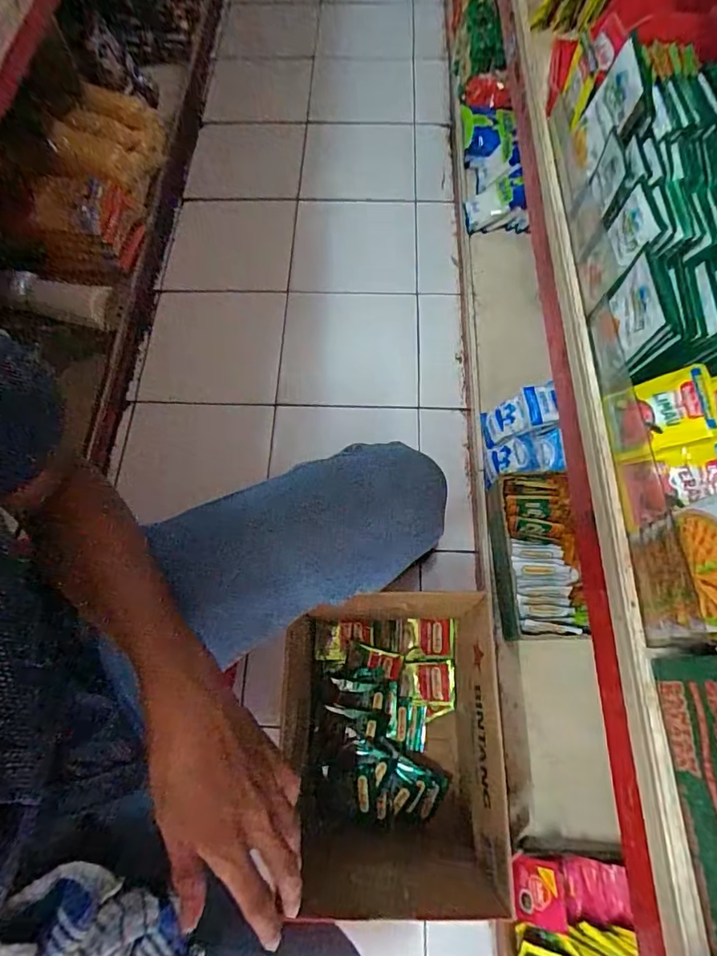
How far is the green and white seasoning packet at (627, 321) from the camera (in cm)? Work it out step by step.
Edges: (591, 332), (659, 266)
Real span ≈ 8.2 cm
Span in pixels = √((659 - 591)² + (332 - 266)²) = 95 px
Focal length ≈ 480 px
Distance from the camera = focal length · real span / span in pixels = 480 · 8.2 / 95 = 41.4 cm
